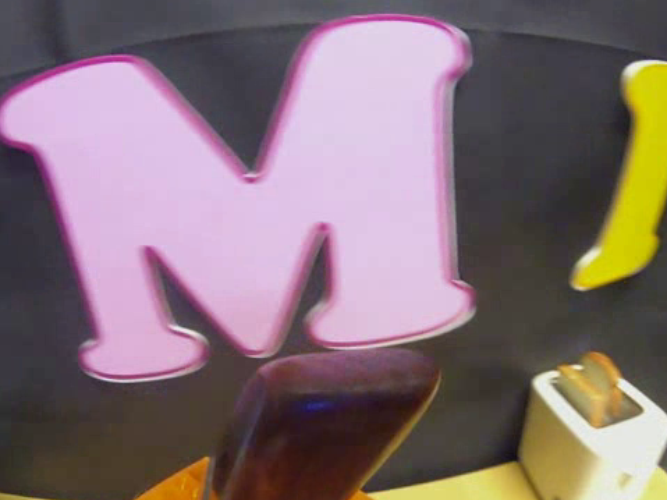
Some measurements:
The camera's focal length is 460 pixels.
The range from the camera to the wooden spoon at (304, 451) is 59 mm.
The chopstick holder at (592, 447) appears at a camera distance of 390 mm.
The camera depth at the spot at pixel (266, 279) is 332 mm.
